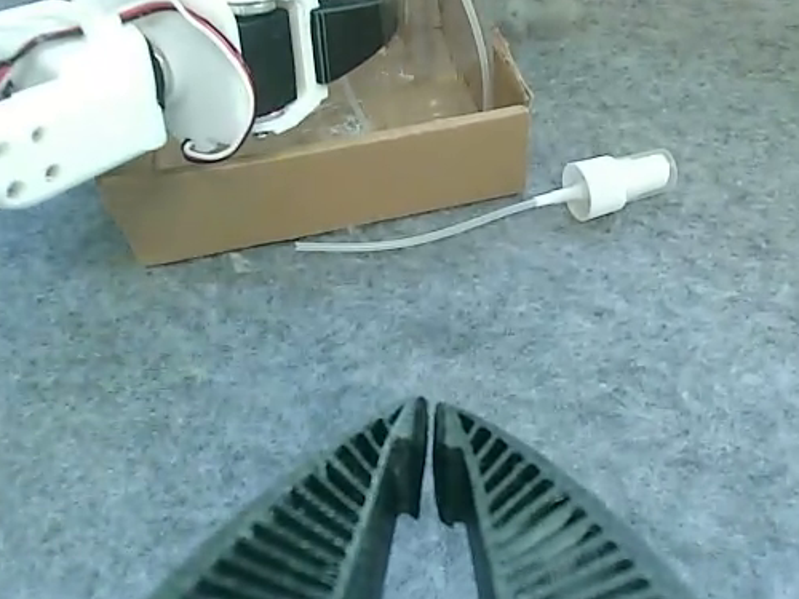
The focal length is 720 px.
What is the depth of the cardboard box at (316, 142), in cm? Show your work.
Physical size ≈ 15.2 cm
Edge pixels: (98, 188), (530, 99)
Apparent size = √((530 − 98)² + (188 − 99)²) = 441 px
Distance = focal length × physical size / apparent size = 720 × 15.2 / 441 = 24.8 cm
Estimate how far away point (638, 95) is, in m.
0.342
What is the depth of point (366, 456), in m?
0.119
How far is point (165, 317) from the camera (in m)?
0.256
